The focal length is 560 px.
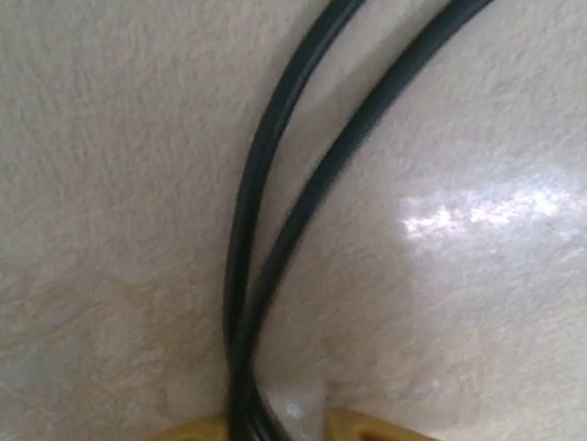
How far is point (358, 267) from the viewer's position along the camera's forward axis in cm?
8.1

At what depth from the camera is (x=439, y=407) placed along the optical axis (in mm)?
94

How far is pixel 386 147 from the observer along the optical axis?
7.4 centimetres

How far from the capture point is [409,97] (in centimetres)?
7.2

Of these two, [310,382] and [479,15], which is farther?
[310,382]

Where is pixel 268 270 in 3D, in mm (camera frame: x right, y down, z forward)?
(-4, 7, 79)

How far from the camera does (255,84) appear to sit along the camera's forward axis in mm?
68

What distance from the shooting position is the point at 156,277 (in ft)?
0.256

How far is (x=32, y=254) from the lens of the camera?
0.074 meters

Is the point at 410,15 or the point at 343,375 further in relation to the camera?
the point at 343,375

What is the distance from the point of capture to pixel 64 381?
0.275 ft

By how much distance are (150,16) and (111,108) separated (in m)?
0.012

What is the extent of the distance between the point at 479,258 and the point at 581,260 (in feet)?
0.053

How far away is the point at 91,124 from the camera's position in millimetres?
68

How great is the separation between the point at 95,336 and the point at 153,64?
0.133 ft

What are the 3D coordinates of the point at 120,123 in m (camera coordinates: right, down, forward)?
(-0.021, -0.012, 0.068)

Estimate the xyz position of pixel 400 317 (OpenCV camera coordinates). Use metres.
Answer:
(0.016, 0.015, 0.086)

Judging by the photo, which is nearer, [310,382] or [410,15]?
[410,15]

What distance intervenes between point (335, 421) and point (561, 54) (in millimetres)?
59

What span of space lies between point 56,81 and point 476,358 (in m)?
0.074

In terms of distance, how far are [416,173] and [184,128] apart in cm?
3.1
